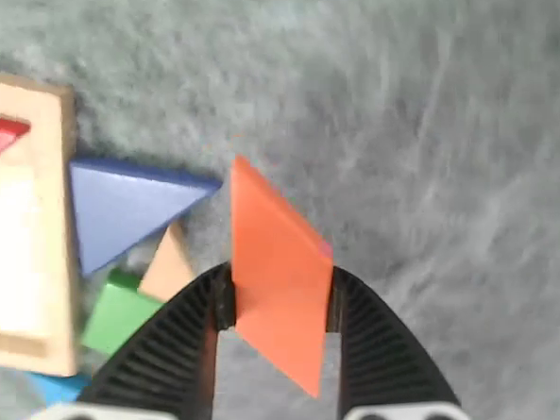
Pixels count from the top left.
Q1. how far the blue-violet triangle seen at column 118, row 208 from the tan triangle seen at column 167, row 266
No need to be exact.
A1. 3 centimetres

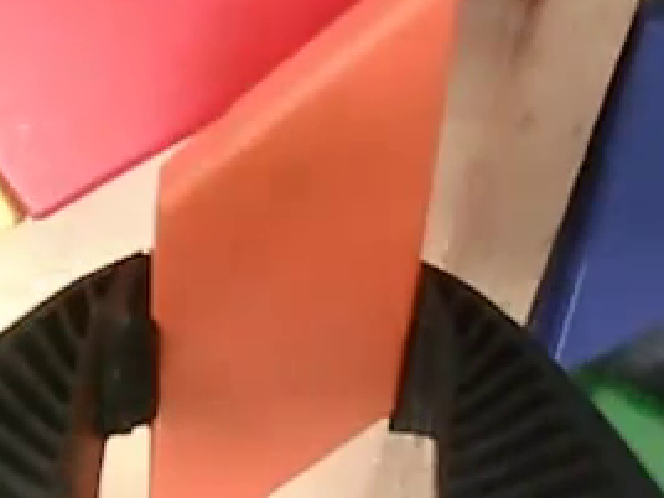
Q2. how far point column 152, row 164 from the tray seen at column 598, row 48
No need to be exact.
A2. 5 centimetres

